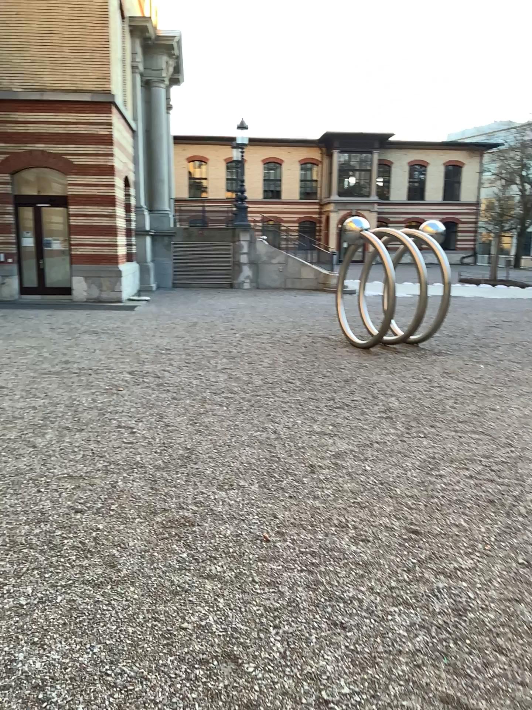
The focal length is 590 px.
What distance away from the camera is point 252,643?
8.11 feet

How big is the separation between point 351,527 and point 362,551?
0.29 metres

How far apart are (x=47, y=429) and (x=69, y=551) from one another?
2.05 metres

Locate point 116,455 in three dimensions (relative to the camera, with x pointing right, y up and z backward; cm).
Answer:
(-114, -83, -452)

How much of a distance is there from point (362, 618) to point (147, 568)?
1100mm

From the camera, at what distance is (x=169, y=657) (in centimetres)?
238

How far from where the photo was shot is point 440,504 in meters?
3.85

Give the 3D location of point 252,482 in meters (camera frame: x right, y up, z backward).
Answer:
(-0.09, -0.94, -4.10)

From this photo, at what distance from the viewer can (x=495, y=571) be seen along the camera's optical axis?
307cm

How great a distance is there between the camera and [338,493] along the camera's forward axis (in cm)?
397

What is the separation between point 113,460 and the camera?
441cm

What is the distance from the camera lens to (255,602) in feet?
9.01

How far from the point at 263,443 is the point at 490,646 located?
2.56m

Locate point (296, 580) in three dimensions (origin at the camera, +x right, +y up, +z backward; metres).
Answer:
(0.16, -1.16, -2.94)

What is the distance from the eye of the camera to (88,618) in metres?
2.59

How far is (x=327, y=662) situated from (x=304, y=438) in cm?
263

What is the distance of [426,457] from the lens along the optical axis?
4.66m
